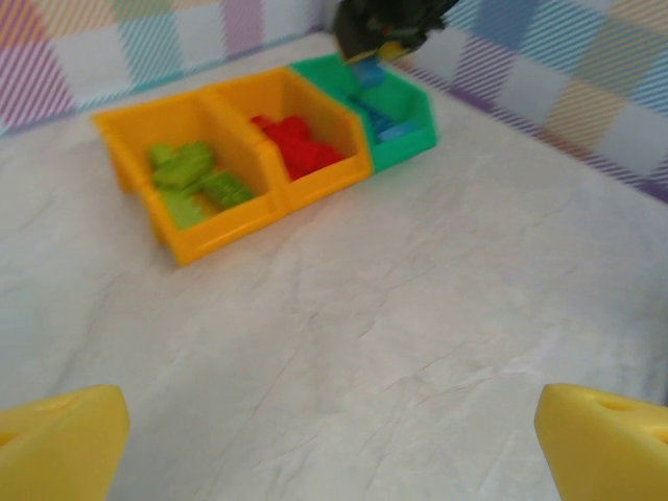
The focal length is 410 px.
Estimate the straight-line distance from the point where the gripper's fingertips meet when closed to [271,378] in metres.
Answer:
0.254

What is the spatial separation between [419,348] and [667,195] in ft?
1.732

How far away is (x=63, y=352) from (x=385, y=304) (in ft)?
0.913

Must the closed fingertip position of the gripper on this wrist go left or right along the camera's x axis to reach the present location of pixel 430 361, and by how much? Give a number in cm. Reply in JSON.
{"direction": "right", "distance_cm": 8.9}

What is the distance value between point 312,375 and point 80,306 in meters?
0.210

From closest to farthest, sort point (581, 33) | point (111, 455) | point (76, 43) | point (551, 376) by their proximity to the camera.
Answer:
point (111, 455) → point (551, 376) → point (76, 43) → point (581, 33)

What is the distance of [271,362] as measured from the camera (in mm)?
342

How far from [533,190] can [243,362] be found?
435mm

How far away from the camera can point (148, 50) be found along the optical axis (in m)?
0.596

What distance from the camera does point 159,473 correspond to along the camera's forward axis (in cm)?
27.9

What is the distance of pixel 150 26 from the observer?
578 mm

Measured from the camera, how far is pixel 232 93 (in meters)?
0.483

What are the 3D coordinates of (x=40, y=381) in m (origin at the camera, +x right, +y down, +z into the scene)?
(-0.220, 0.099, 0.309)

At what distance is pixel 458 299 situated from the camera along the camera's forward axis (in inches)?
16.08

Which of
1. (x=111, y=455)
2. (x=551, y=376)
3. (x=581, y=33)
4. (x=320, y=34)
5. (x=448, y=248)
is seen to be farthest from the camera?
(x=320, y=34)

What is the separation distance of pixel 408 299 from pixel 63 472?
352mm

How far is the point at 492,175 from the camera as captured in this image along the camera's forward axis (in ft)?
1.810

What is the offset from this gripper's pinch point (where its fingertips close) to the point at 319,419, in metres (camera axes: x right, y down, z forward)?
(-0.007, 0.094, 0.224)

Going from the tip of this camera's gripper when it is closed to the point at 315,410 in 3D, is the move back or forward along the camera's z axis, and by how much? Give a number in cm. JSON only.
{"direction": "forward", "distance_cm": 22.8}

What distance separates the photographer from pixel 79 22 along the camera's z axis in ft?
1.669

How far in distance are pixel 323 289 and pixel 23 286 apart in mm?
268

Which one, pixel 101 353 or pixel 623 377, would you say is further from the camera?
pixel 623 377

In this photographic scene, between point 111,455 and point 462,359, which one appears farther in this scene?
point 462,359

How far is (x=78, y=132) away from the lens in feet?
1.662

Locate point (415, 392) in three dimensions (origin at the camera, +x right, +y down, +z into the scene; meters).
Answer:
(0.073, 0.117, 0.339)

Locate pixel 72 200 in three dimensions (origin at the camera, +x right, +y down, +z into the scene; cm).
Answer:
(-27.1, -5.4, 43.1)
